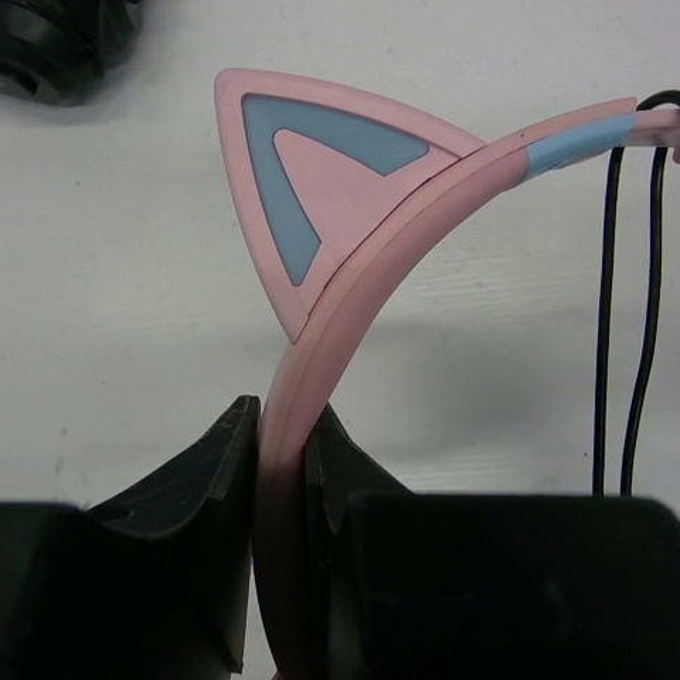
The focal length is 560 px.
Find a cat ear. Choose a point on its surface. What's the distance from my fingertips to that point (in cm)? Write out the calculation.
Where the fingertips would meet: pixel (280, 408), depth ~ 14.9 cm
Cat ear: pixel (322, 156), depth ~ 10.6 cm
Ahead = object depth - fingertip depth = 10.6 - 14.9 = -4.3 cm
Right of the fingertips ~ 1.0 cm
Down from the fingertips ~ -5.3 cm
Total distance = sqrt(ahead**2 + right**2 + down**2) = sqrt((-4.3)**2 + 1.0**2 + (-5.3)**2) = 6.9 cm
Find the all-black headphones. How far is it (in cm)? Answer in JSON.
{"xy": [41, 50], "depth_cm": 28.8}
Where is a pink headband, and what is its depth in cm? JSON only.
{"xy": [350, 183], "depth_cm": 10.7}
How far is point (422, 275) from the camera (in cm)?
34.0
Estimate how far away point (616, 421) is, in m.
0.336
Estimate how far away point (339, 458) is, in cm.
9.8
